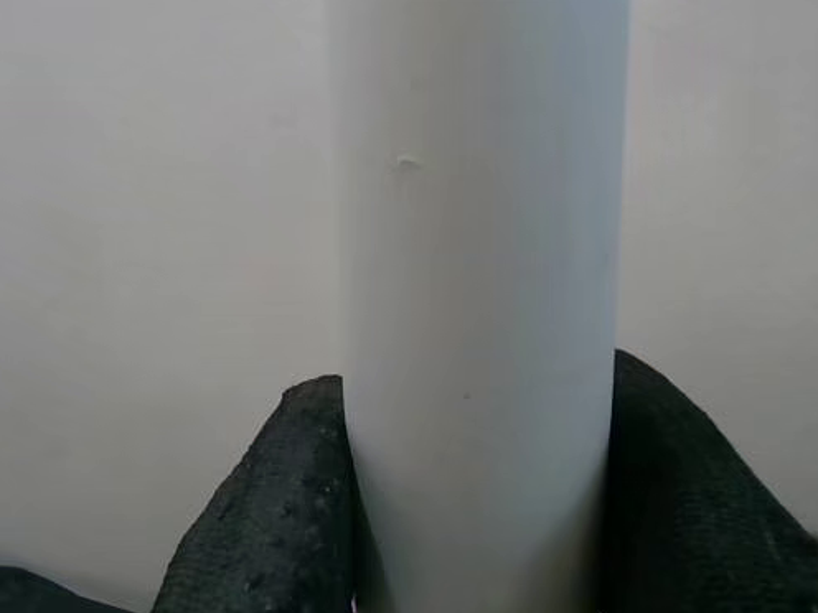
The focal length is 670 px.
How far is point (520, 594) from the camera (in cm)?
7.3
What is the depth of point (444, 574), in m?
0.072
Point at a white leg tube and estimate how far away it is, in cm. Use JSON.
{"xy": [479, 48], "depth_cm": 5.8}
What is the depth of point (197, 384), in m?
0.427
